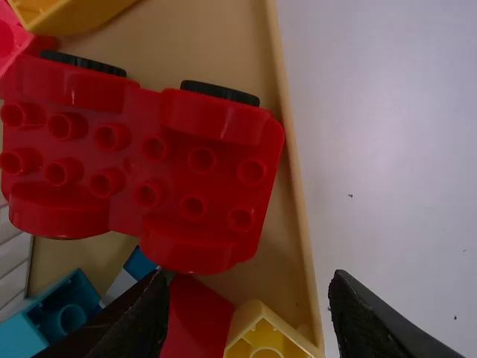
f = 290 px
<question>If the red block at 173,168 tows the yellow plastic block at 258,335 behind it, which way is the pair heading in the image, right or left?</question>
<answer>left</answer>
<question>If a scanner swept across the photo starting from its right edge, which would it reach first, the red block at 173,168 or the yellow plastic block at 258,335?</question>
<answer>the yellow plastic block</answer>
